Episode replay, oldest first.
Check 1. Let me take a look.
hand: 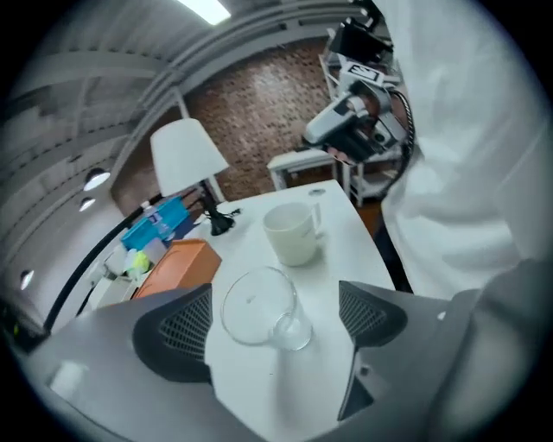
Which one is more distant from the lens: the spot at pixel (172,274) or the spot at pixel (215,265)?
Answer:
The spot at pixel (215,265)
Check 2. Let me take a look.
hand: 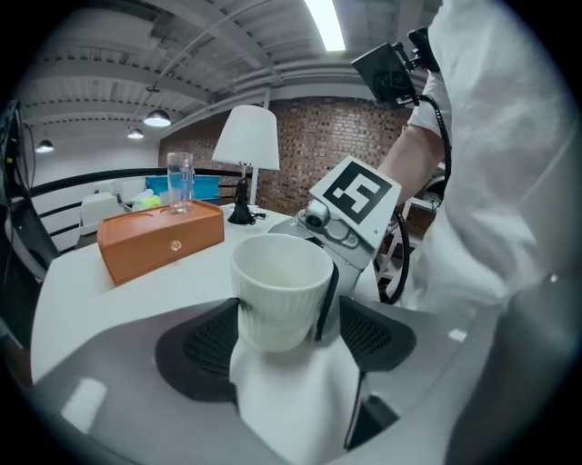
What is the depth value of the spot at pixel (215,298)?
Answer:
6.5 inches
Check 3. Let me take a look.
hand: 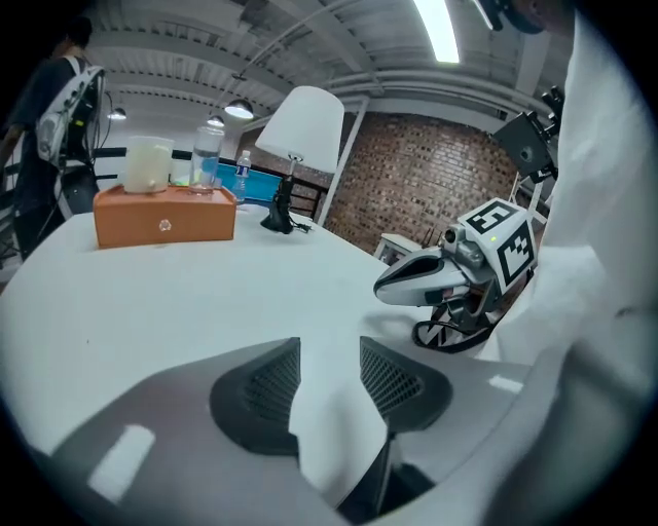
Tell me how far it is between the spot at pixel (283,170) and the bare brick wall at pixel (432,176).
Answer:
117.7 inches
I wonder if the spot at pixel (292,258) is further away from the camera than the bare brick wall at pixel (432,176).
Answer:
Nope
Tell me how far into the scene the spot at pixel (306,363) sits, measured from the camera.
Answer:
5.0 inches
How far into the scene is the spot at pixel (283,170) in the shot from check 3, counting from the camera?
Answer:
124.4 inches
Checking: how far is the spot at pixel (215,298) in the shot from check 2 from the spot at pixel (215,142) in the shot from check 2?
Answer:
144.4 inches
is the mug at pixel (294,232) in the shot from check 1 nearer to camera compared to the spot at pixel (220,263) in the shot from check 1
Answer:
Yep
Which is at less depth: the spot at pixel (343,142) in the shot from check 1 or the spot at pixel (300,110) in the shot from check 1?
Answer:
The spot at pixel (343,142) in the shot from check 1
